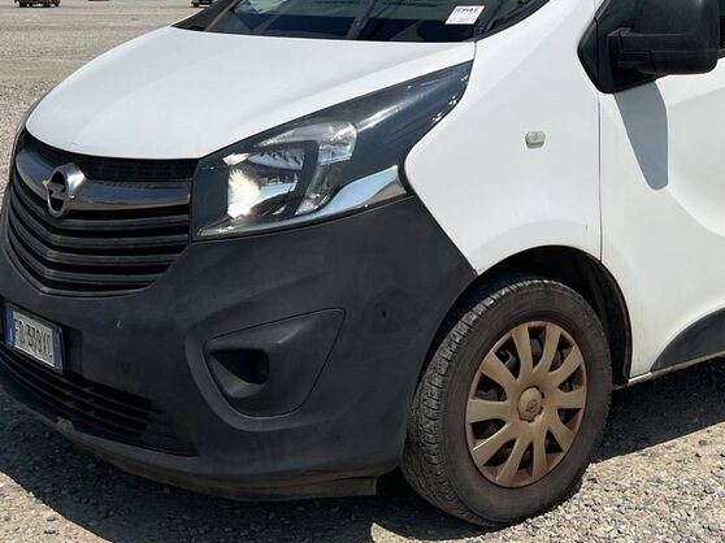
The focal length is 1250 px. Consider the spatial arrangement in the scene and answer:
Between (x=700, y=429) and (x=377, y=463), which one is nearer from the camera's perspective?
(x=377, y=463)

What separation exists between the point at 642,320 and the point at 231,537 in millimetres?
1406

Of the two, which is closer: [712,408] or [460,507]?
[460,507]

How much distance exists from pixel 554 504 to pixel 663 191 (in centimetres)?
103

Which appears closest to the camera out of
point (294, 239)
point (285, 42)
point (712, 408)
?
point (294, 239)

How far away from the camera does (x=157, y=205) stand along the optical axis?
3.42 metres

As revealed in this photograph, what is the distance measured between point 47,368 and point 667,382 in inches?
98.7

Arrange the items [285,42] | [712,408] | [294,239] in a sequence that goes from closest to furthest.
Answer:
[294,239] < [285,42] < [712,408]

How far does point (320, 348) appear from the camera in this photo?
332 centimetres

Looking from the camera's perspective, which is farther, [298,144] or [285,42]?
[285,42]

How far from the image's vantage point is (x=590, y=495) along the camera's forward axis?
402 centimetres

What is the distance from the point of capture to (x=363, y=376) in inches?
133

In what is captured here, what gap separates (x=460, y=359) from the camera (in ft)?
11.5

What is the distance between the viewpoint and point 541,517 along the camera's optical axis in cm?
388

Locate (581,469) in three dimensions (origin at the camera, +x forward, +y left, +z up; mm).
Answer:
(3911, -683, -617)

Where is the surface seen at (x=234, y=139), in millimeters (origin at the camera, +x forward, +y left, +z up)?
(3344, 332, 349)

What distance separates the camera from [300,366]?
3.33m

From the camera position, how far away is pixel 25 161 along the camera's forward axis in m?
4.04

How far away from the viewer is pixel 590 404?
3.84 metres

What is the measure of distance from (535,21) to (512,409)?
114 cm

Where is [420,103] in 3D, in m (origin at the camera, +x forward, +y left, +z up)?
(3.38, -0.16, 0.46)

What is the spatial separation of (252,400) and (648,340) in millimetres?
1335

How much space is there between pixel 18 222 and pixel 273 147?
106 cm
